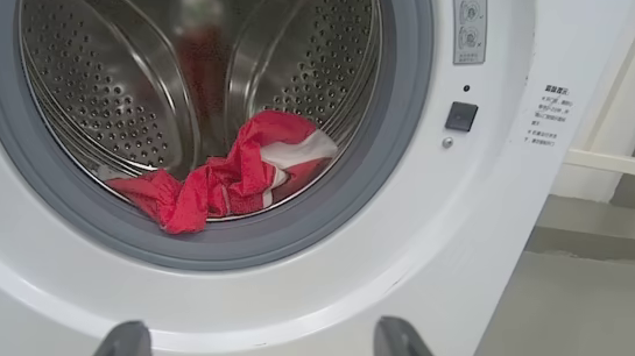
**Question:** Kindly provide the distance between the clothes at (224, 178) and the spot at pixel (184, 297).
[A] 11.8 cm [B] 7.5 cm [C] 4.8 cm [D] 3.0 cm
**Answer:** [A]

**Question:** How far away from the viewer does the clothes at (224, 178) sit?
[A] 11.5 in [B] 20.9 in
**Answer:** [B]

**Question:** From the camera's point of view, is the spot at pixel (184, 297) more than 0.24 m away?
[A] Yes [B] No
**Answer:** [A]

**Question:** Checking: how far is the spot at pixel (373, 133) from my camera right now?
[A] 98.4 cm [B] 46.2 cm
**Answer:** [B]

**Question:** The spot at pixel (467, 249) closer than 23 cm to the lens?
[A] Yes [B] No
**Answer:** [B]

